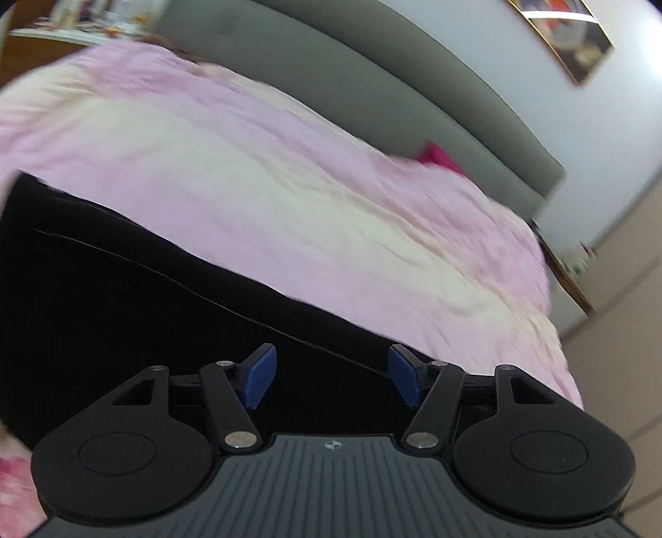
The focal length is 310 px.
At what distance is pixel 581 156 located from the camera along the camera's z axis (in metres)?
1.193

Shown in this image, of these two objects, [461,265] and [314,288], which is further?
[461,265]

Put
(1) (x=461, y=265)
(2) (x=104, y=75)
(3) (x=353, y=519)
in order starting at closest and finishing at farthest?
(3) (x=353, y=519) → (2) (x=104, y=75) → (1) (x=461, y=265)

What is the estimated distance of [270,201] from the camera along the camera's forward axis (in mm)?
468

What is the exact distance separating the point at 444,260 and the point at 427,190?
209 mm

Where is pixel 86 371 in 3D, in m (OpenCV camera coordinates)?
(-0.196, 0.077, 0.177)

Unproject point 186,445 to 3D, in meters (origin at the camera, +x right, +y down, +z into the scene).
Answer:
(-0.032, 0.037, 0.054)

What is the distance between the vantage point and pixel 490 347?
571 millimetres

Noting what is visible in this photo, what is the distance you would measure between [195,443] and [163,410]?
0.018 m

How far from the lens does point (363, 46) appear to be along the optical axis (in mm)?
871

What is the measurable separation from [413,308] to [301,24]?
99.1 centimetres

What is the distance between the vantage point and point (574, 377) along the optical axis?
56.93 inches

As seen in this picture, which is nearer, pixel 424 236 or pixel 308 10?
pixel 424 236

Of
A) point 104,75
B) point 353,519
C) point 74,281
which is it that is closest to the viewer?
point 353,519

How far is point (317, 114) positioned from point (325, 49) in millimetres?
247

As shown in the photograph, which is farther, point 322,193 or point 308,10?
point 308,10

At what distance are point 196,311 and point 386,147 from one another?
37.42 inches

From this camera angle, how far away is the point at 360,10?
79.1 cm

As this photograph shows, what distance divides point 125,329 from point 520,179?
4.977 feet

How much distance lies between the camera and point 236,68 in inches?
32.87

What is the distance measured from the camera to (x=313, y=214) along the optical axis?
50.8cm

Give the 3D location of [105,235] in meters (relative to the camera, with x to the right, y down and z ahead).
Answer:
(-0.227, -0.038, 0.243)

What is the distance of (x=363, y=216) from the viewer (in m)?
0.595
